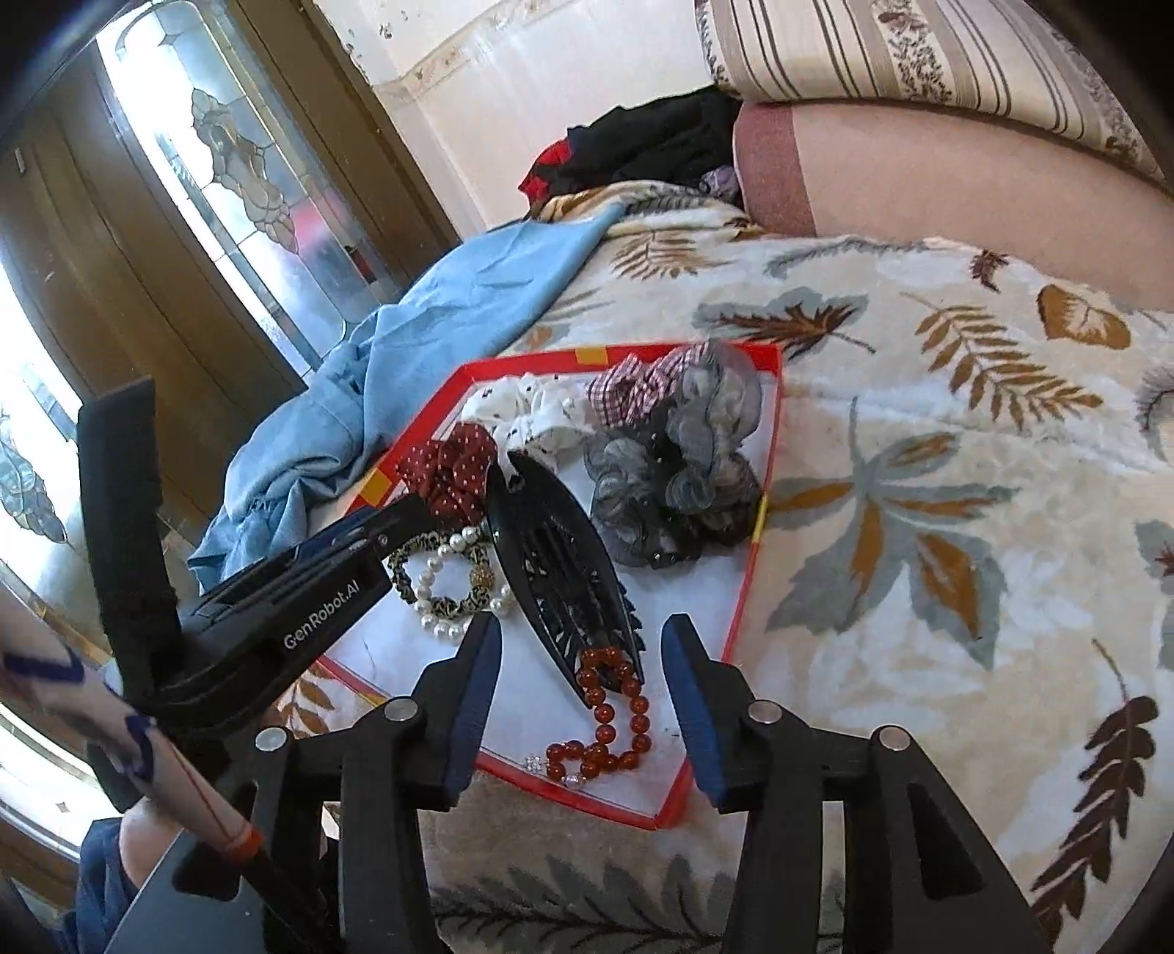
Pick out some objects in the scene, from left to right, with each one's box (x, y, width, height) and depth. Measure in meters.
- blue cloth: [189, 203, 434, 388]; 0.556 m
- red and white tray: [322, 343, 460, 486]; 0.233 m
- dark red scrunchie: [395, 423, 102, 102]; 0.258 m
- white pearl bracelet: [412, 526, 102, 118]; 0.217 m
- white polka dot scrunchie: [460, 374, 135, 98]; 0.245 m
- black hair claw clip: [486, 452, 158, 253]; 0.183 m
- red bead bracelet: [545, 647, 107, 137]; 0.154 m
- red checkered scrunchie: [587, 342, 122, 86]; 0.259 m

